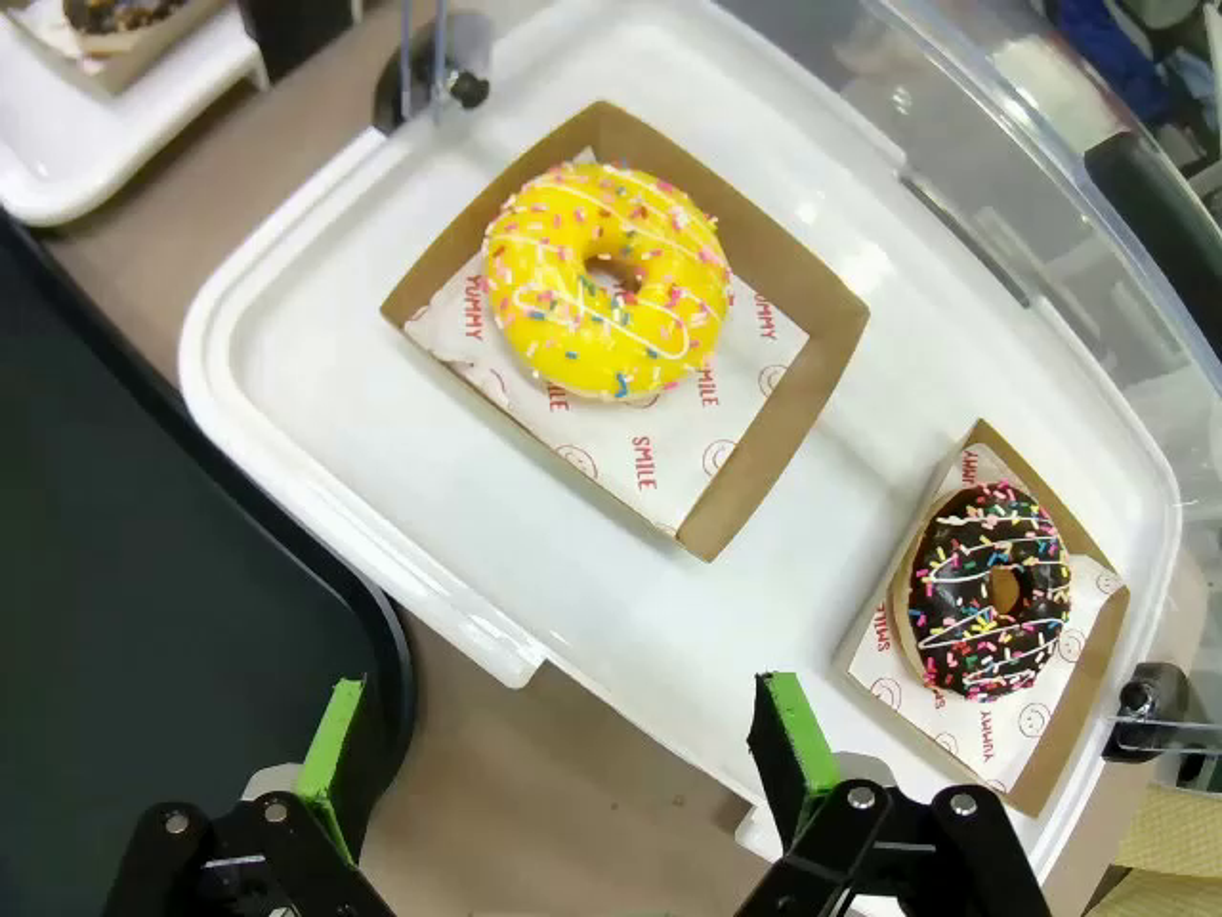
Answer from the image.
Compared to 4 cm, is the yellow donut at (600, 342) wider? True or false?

true

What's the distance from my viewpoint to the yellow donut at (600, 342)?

232 mm

